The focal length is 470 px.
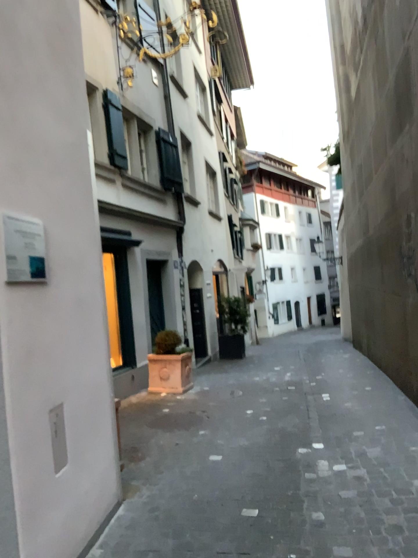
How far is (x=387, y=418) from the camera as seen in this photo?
467cm

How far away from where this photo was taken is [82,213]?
2926 mm

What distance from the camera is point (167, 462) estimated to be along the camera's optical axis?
374 centimetres

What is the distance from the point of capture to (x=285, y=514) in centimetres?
278

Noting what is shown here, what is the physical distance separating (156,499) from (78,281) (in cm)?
154

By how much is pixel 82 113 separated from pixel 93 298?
1.20 m

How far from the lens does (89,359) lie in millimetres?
2770

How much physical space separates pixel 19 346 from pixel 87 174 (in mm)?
1407

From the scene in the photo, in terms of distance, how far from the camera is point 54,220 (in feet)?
8.08

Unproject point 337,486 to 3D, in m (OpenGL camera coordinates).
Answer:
(0.87, -1.43, -3.14)

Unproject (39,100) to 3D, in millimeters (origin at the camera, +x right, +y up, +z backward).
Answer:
(-870, 888, -2404)

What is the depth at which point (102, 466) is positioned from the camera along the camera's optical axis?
284cm

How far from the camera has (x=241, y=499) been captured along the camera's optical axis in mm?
3006

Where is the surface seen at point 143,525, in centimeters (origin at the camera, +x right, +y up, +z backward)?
(-38, -148, -274)

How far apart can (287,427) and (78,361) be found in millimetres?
2643

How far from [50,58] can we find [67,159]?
0.55 m

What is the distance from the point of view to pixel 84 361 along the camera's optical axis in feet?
8.87

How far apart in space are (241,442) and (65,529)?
2.14m
